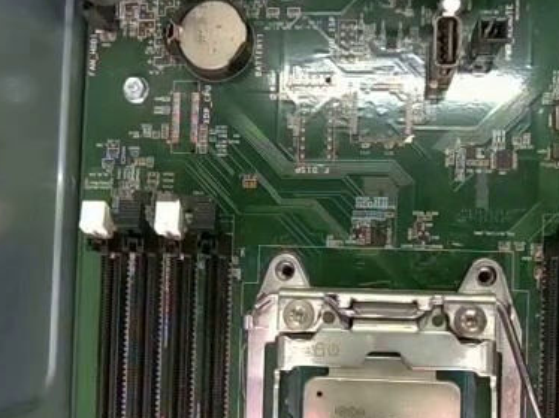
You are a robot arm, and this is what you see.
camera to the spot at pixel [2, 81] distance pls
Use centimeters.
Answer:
Its depth is about 15.1 cm.
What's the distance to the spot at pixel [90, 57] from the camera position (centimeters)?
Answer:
Depth: 18.7 cm.
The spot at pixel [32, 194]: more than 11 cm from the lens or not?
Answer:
yes
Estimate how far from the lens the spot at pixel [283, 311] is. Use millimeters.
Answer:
The spot at pixel [283, 311] sits about 162 mm away.
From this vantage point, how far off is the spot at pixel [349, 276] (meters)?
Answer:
Somewhere near 0.166 m.
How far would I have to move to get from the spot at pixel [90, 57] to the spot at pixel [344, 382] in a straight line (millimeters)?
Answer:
Straight line: 122 mm.
